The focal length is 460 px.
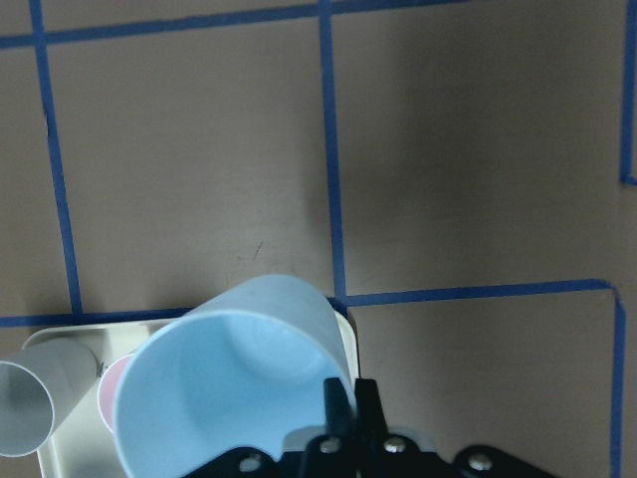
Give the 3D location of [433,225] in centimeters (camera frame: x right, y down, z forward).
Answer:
(9.6, -1.3, 39.6)

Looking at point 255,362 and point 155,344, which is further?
point 255,362

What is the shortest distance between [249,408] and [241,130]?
252 mm

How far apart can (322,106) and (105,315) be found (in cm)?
27.1

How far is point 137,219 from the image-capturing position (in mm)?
408

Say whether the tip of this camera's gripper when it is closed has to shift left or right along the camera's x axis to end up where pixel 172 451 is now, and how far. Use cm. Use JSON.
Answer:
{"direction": "left", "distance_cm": 6.6}

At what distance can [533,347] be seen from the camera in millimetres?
407

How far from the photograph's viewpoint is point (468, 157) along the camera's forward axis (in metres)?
0.386

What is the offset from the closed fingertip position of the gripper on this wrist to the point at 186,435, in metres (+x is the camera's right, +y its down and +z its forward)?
(-0.064, 0.017, 0.017)

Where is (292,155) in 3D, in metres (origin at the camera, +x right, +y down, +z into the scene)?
(-0.025, -0.072, 0.392)

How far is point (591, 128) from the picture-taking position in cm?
37.7

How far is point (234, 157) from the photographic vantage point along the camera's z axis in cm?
39.5

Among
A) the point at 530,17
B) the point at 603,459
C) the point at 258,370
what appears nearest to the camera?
the point at 258,370

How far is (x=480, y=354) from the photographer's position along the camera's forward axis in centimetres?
41.0

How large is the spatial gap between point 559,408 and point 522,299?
0.109 metres

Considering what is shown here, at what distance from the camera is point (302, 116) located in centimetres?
38.7

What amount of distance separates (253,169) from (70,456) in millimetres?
325

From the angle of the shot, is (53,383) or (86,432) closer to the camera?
(53,383)

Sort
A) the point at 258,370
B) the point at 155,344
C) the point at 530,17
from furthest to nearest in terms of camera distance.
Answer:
the point at 530,17, the point at 258,370, the point at 155,344

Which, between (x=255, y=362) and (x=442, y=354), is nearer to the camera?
(x=255, y=362)

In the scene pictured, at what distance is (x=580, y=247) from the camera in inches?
15.43

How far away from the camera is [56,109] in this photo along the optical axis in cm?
39.6

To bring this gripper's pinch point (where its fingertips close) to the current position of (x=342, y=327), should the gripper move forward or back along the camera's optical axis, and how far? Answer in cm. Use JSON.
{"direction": "forward", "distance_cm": 24.3}

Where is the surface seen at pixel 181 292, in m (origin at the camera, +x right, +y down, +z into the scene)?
(-0.125, 0.046, 0.416)

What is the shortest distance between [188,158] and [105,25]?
0.128 meters

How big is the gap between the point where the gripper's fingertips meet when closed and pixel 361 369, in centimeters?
26.6

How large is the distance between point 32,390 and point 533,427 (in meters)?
0.444
